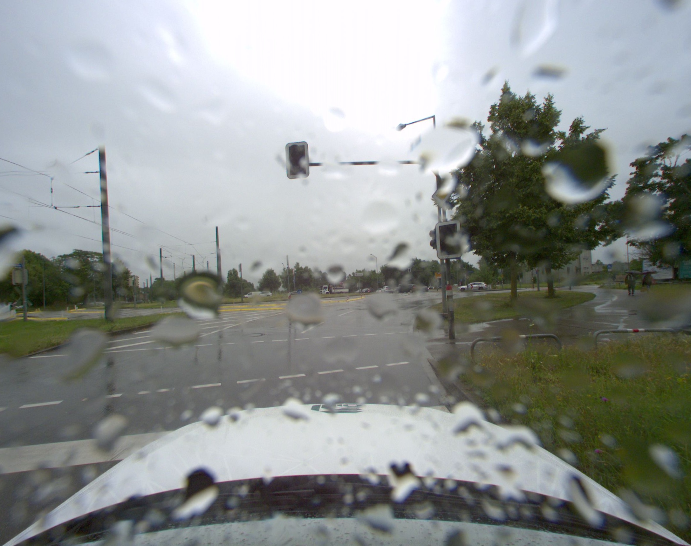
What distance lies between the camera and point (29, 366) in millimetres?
7282

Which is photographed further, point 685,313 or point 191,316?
point 191,316

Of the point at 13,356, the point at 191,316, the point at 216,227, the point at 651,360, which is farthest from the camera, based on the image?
the point at 216,227

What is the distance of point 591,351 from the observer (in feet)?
16.4

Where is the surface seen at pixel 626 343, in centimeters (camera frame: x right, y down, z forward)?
(476, 120, 543)

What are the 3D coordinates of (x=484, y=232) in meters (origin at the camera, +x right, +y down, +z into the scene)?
(7.44, -2.12, 17.11)

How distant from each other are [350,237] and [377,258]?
16.2 ft

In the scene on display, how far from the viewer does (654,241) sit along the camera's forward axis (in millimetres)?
37052

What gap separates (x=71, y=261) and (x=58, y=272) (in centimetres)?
1379

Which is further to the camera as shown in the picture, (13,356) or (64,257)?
(64,257)

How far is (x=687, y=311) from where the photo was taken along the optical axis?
36.8 ft

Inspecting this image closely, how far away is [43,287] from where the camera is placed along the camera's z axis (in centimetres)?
6318

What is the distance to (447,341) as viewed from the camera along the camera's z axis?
8.18m

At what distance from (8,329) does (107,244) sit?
23.1ft

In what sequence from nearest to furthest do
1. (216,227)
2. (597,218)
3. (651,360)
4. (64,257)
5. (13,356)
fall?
1. (651,360)
2. (13,356)
3. (597,218)
4. (216,227)
5. (64,257)

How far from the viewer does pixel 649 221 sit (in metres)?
39.1

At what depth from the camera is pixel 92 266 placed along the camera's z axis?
69244mm

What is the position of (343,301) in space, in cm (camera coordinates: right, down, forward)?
(-26, 271, 2872)

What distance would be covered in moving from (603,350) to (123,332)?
1321 cm

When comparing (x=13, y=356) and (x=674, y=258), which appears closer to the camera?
(x=13, y=356)

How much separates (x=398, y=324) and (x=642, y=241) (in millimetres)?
42174

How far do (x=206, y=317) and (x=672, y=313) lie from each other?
65.1 feet

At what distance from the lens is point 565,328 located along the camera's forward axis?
9.07 metres
